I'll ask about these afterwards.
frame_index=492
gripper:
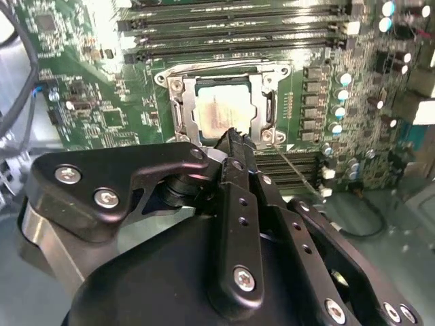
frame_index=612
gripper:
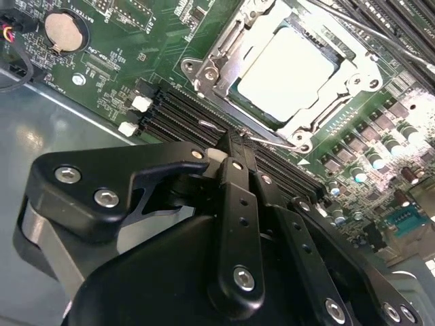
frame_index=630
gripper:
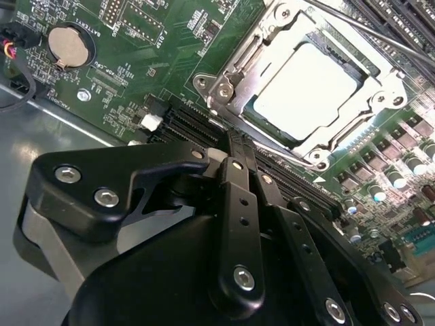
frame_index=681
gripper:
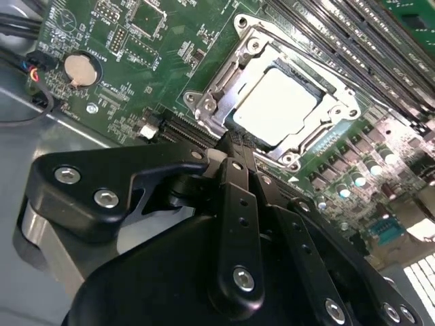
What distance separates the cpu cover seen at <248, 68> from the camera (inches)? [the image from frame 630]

5.4 inches

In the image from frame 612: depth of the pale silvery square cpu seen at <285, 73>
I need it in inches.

5.9 inches

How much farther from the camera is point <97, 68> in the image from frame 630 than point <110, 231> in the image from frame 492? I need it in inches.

3.1 inches

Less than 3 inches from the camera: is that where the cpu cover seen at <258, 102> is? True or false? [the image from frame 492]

false

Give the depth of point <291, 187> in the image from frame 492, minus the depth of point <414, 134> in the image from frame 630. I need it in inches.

3.9 inches

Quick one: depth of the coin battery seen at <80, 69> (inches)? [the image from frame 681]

6.5 inches

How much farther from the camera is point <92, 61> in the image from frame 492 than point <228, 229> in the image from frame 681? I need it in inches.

4.9 inches

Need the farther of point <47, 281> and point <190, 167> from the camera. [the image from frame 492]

point <47, 281>

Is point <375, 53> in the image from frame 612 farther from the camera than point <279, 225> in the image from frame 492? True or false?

true

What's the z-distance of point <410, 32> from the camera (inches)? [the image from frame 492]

7.1 inches

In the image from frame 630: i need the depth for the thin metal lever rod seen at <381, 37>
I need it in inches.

5.1 inches

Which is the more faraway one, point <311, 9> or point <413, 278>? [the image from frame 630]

point <413, 278>

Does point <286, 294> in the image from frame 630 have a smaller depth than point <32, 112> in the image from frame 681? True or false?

true

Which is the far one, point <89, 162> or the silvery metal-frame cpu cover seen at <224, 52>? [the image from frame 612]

the silvery metal-frame cpu cover seen at <224, 52>

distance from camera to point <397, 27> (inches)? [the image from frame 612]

5.5 inches

